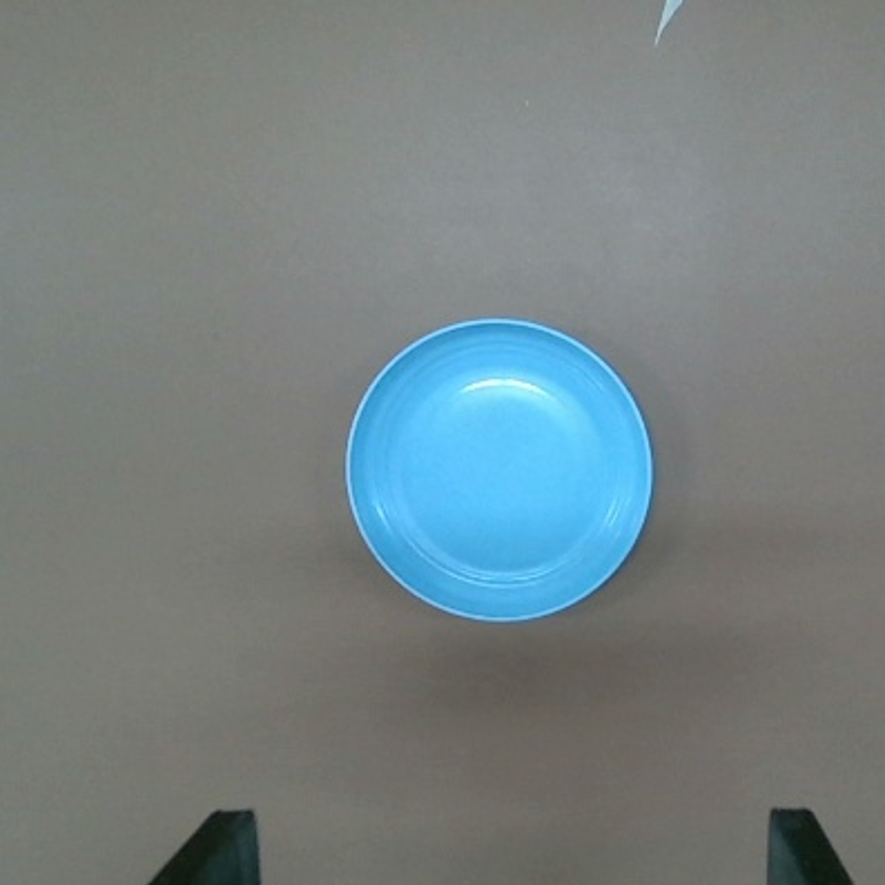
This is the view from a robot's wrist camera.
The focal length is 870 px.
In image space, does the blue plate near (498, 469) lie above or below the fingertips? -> above
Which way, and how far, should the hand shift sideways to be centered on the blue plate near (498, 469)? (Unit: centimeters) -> left: 3.9
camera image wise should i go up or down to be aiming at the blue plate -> up
